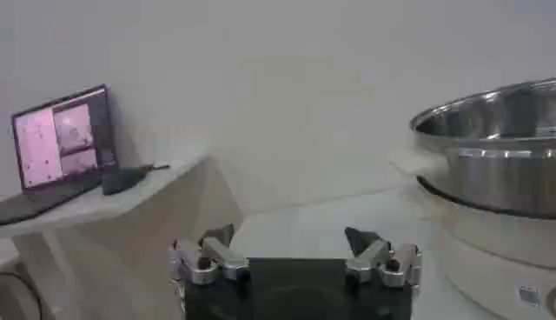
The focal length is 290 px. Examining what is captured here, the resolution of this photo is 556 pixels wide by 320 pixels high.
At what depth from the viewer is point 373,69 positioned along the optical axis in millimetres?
659

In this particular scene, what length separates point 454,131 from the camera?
0.451 m

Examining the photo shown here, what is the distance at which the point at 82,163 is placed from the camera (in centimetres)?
82.7

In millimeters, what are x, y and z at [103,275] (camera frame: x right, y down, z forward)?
(-606, 404, 1001)

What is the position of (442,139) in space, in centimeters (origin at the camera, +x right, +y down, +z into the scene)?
(17.7, -2.2, 30.3)

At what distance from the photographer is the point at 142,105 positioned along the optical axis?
2.674 feet

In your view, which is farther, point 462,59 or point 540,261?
point 462,59

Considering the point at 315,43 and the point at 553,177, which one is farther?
the point at 315,43

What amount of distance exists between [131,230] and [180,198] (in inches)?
8.58

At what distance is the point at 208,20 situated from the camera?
2.352 ft

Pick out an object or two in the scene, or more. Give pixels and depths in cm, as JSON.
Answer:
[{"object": "laptop", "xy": [65, 140], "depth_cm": 84.5}, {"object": "steamer", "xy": [495, 156], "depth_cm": 25.9}]

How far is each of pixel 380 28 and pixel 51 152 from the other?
3.208 feet

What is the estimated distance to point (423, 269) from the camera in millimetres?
435

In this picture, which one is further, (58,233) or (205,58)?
(58,233)

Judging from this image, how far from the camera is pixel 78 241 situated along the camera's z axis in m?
0.978

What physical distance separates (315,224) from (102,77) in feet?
2.385

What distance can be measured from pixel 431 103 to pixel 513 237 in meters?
0.449

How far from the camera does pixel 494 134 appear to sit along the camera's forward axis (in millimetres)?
450
